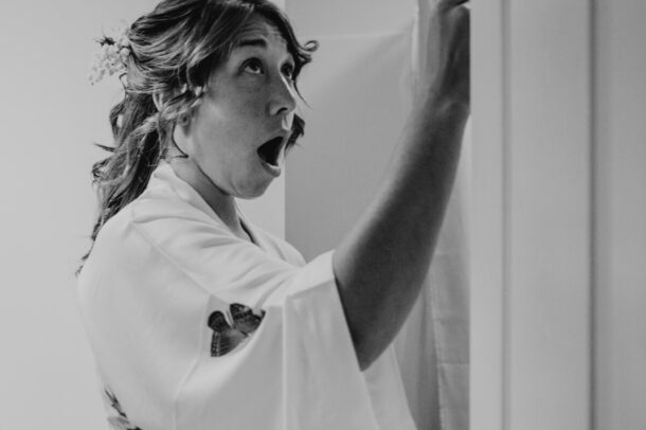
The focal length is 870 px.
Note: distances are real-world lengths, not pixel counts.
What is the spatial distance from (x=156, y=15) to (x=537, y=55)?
0.59 metres

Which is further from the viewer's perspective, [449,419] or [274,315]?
[449,419]

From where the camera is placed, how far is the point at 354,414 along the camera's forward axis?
64 centimetres

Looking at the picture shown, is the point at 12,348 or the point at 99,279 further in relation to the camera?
the point at 12,348

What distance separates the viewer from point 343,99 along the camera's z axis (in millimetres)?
1617

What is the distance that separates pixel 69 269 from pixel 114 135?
1.38 feet

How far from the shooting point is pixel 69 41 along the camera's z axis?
1547 mm

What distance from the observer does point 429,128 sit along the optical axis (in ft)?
2.02

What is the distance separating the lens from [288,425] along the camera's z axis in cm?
65

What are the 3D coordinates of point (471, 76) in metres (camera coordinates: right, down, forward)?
(0.10, -0.09, 0.60)

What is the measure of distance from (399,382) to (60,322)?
3.34 ft

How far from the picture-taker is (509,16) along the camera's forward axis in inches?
22.4

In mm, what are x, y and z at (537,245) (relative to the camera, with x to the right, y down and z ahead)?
(132, 19, 548)

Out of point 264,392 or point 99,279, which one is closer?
point 264,392

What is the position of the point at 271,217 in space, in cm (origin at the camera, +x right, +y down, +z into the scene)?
(-8, 0, 139)

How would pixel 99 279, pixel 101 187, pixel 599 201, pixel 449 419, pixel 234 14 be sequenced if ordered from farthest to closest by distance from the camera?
1. pixel 449 419
2. pixel 101 187
3. pixel 234 14
4. pixel 99 279
5. pixel 599 201

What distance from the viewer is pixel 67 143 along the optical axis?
154 cm

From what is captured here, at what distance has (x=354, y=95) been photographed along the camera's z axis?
1616 mm

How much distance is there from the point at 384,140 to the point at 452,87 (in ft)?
3.24

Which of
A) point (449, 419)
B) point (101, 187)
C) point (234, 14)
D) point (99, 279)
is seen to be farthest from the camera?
point (449, 419)

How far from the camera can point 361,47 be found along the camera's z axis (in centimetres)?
161

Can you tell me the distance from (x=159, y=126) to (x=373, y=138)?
688 mm

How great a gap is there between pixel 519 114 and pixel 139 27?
600 millimetres
